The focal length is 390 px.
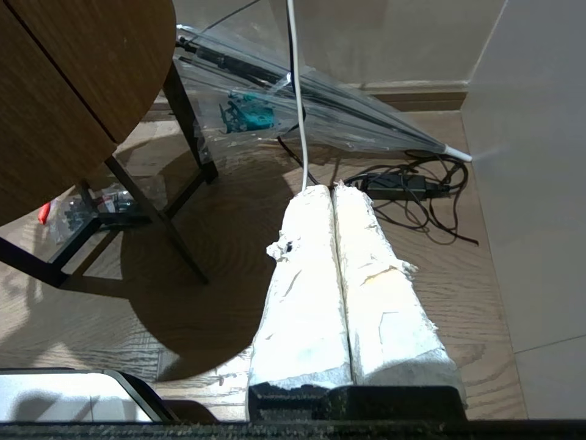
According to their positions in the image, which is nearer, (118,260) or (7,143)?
(7,143)

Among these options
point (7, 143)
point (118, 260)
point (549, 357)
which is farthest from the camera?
point (118, 260)

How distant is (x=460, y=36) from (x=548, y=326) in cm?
50.8

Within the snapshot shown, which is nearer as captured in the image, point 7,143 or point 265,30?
point 7,143

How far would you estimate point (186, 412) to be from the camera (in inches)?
25.79

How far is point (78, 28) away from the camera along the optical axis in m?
0.256

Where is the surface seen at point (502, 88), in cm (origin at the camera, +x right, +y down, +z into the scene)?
(35.4, -22.2, 66.2)

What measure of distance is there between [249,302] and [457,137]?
55.3 centimetres

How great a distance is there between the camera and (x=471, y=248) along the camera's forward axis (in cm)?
73.2

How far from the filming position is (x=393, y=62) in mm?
765

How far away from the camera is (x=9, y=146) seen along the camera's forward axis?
0.849 ft

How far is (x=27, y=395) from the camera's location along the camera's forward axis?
1.322ft

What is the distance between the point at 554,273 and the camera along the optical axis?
0.534 metres

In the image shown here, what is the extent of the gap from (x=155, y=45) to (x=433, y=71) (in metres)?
0.623

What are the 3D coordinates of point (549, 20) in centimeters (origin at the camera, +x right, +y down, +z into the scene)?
(34.4, -26.8, 52.2)

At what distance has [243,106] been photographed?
27.72 inches

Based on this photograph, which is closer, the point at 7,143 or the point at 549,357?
the point at 7,143

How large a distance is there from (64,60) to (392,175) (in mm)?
645

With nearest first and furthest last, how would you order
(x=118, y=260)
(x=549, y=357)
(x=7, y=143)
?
(x=7, y=143)
(x=549, y=357)
(x=118, y=260)

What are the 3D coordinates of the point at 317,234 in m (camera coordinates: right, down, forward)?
(0.006, 0.004, 0.099)

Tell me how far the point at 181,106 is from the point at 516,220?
0.570 metres

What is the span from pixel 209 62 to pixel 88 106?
1.479 feet

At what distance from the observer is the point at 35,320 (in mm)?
721
